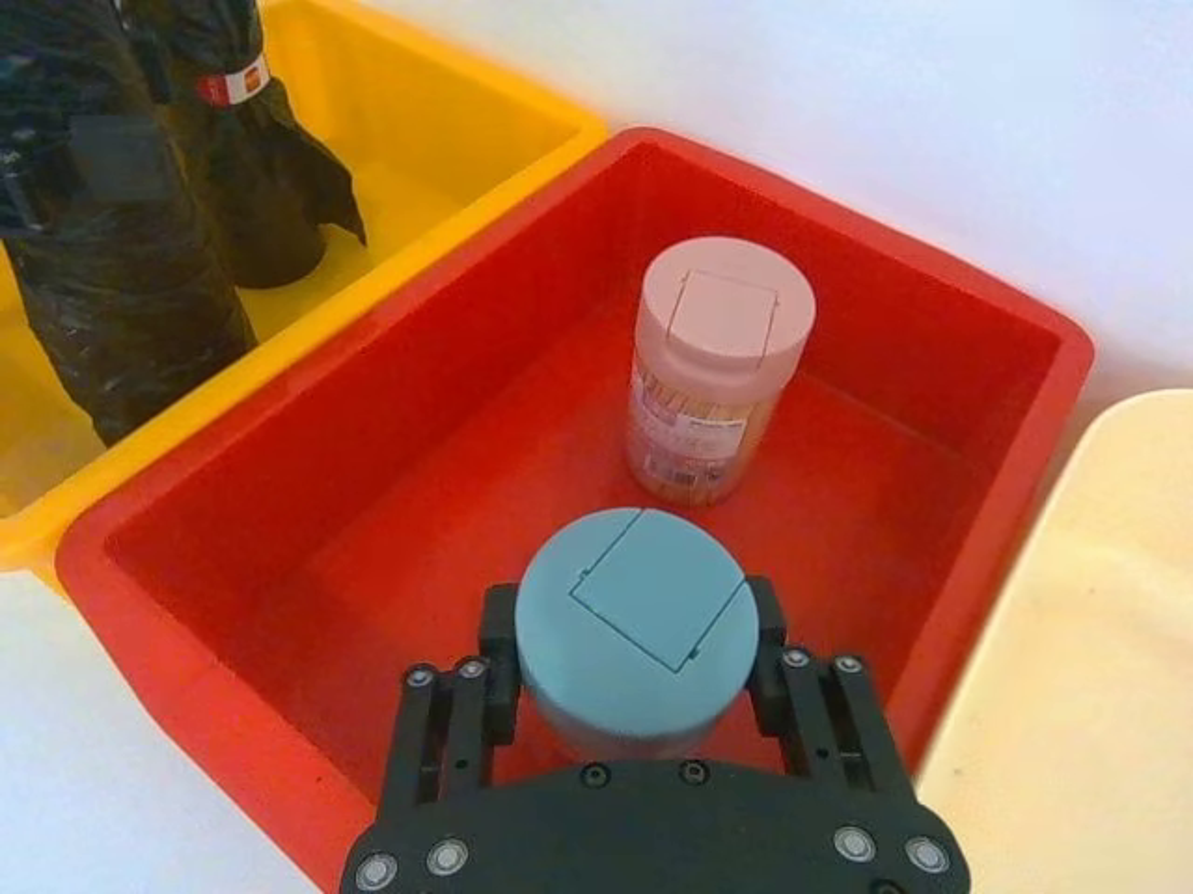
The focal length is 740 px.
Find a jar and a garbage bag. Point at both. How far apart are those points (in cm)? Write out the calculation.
Jar: at (727, 311), depth ~ 20.4 cm
Garbage bag: at (135, 311), depth ~ 20.5 cm
Gap across the image ~ 16.7 cm
Depth gap = 20.5 - 20.4 = 0.1 cm
Total distance = sqrt(gap across the image**2 + depth gap**2) = sqrt(16.7**2 + 0.1**2) = 16.7 cm
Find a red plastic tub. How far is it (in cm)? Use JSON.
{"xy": [312, 548], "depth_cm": 23.5}
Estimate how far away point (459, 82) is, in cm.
30.2
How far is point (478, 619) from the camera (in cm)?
23.2
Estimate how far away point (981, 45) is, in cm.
20.7
